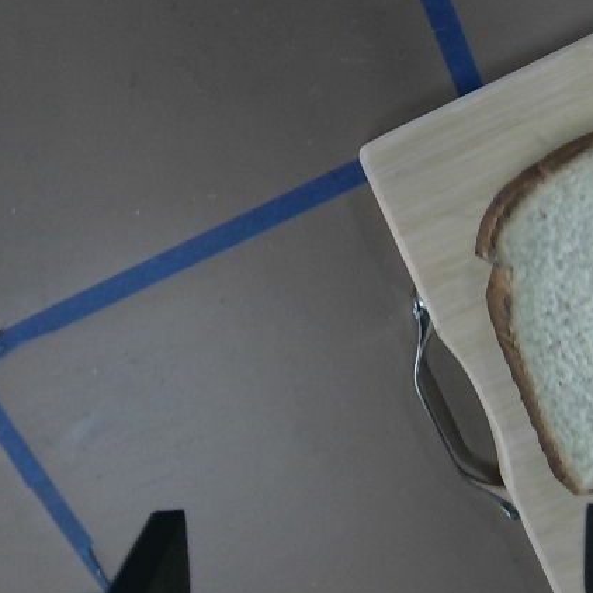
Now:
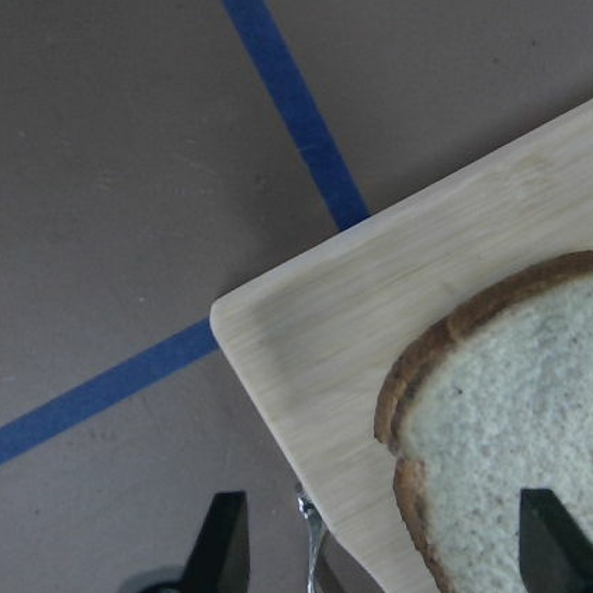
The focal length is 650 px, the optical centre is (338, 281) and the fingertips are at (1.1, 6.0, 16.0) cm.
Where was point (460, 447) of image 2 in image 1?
[541, 260]
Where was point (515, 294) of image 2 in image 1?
[592, 140]
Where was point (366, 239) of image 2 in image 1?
[480, 98]
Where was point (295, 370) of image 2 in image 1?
[421, 197]
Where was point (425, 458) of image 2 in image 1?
[514, 265]
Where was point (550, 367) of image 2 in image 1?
out of view
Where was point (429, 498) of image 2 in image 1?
[514, 296]
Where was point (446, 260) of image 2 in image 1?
[541, 117]
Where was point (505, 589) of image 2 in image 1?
[566, 378]
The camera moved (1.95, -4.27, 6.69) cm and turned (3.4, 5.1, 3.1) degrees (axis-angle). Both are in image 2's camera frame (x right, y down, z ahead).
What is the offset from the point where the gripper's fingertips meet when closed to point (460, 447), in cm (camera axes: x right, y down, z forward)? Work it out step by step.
In image 1: (541, 260)
Lens distortion: small
With the camera's turn undone = (541, 260) rotated by (-3.4, -5.1, -3.1) degrees = (479, 289)
Disparity in y = 289 − 447 = -158 px
Pixels from centre = 289 − 281 = 8 px
Depth = (focal length × move down − pixels from centre × move ahead) / disparity = (650 × (-4.27) − 8 × 6.69) / (-158) = (-2775.5 − 53.52) / (-158) = -2829.02 / (-158) = 17.9 cm
Right of the camera = (x − centre x) × depth / focal length = (460 − 338) × 17.9 / 650 = 3.4 cm
Down from the camera = (y − centre y) × depth / focal length = (447 − 281) × 17.9 / 650 = 4.6 cm
From the fingertips = (right, down, depth) − fingertips = (3.4, 4.6, 17.9) − (1.1, 6.0, 16.0) = (2.3, -1.4, 1.9) cm
Would closing now pinch that exact spot? no
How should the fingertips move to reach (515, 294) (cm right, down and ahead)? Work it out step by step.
In image 1: (592, 140)
Lens distortion: small
With the camera's turn undone = (592, 140) rotated by (-3.4, -5.1, -3.1) degrees = (518, 172)
Disparity in y = 172 − 294 = -122 px
Pixels from centre = 172 − 281 = -109 px
Depth = (focal length × move down − pixels from centre × move ahead) / disparity = (650 × (-4.27) − (-109) × 6.69) / (-122) = (-2775.5 − (-729.21)) / (-122) = -2046.29 / (-122) = 16.8 cm
Right of the camera = (x − centre x) × depth / focal length = (515 − 338) × 16.8 / 650 = 4.6 cm
Down from the camera = (y − centre y) × depth / focal length = (294 − 281) × 16.8 / 650 = 0.3 cm
From the fingertips = (right, down, depth) − fingertips = (4.6, 0.3, 16.8) − (1.1, 6.0, 16.0) = (3.5, -5.7, 0.8) cm
Would closing now pinch that exact spot? no
